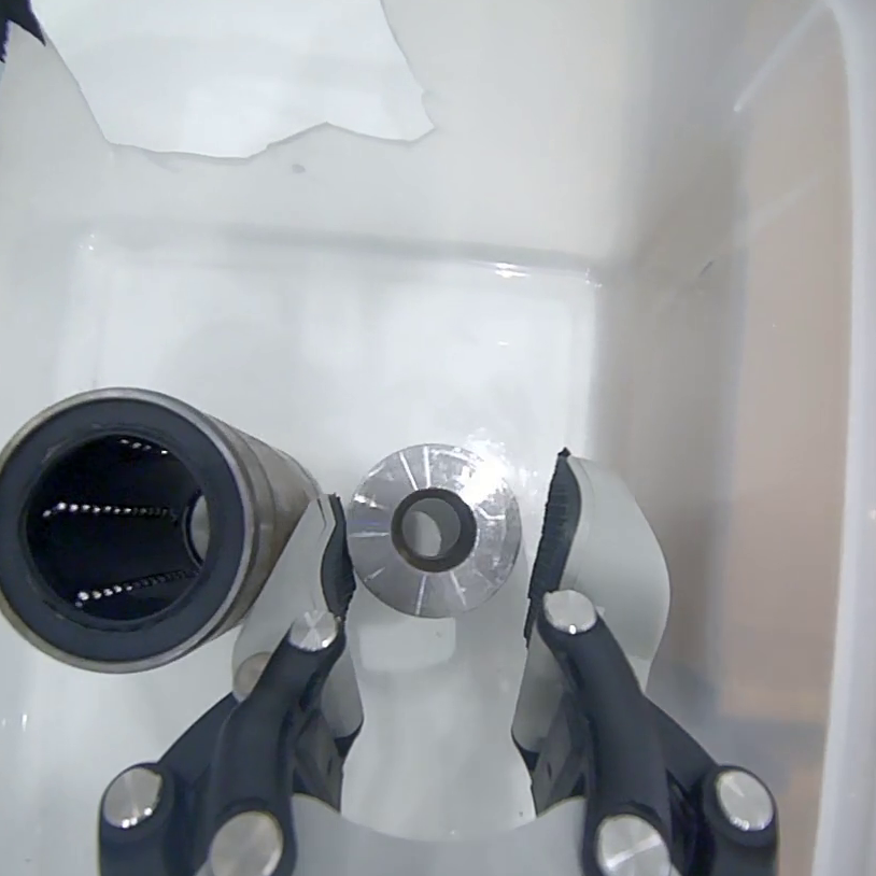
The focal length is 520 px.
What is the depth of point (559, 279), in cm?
16.7
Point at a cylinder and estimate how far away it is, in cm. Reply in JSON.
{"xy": [132, 525], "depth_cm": 12.2}
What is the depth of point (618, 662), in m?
0.082
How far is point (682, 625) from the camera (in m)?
0.113
